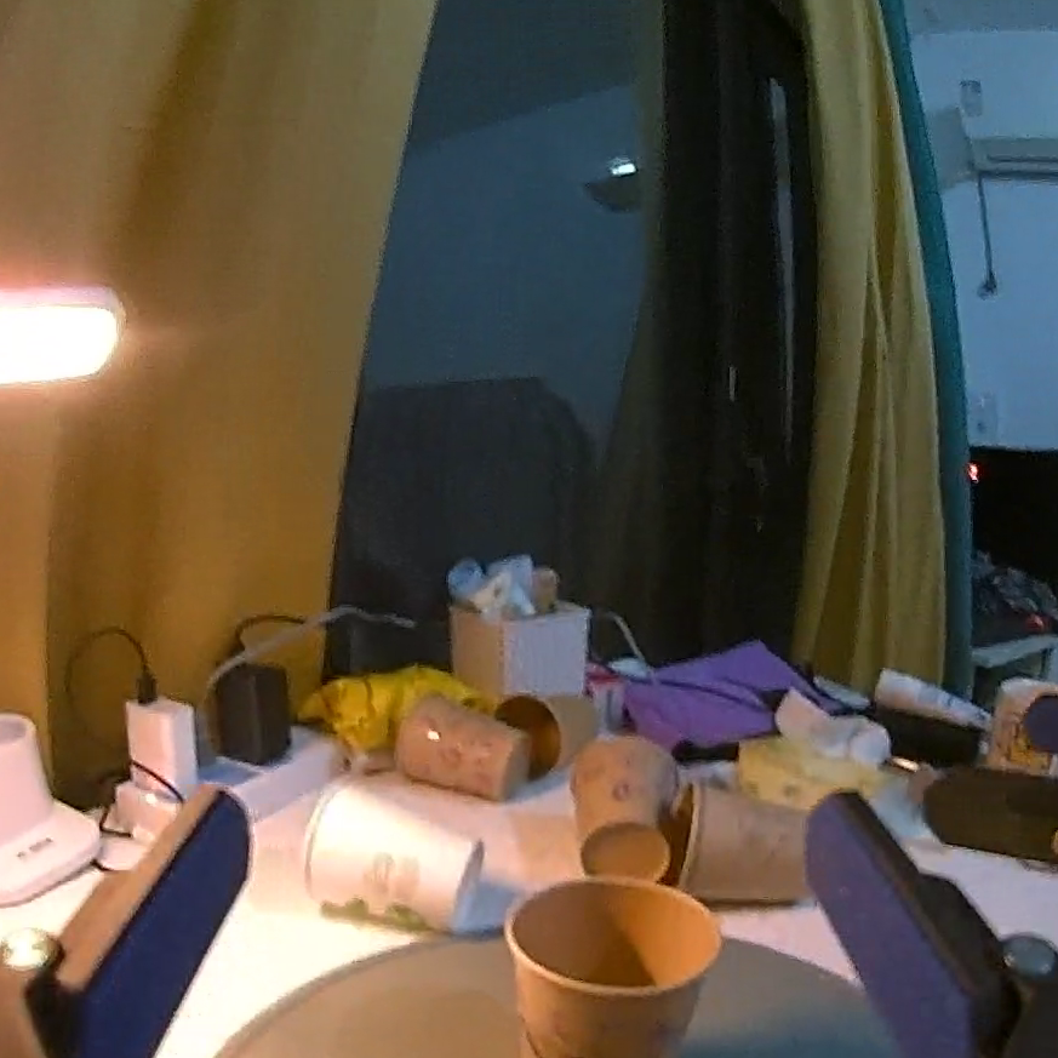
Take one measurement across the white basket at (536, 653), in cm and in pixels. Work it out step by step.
Physical size ≈ 12.0 cm
Edges: (452, 654), (586, 649)
Apparent size = sqrt((586 - 452)^2 + (654 - 649)^2) = 134 px
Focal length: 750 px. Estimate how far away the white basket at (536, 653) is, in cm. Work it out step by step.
Distance from the camera = focal length * physical size / apparent size = 750 * 12.0 / 134 = 67.2 cm
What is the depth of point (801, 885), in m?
0.38
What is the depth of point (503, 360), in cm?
100.6
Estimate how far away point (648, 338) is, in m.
1.30
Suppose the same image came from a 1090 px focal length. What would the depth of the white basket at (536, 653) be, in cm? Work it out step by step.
Distance from the camera = focal length * physical size / apparent size = 1090 * 12.0 / 134 = 97.6 cm
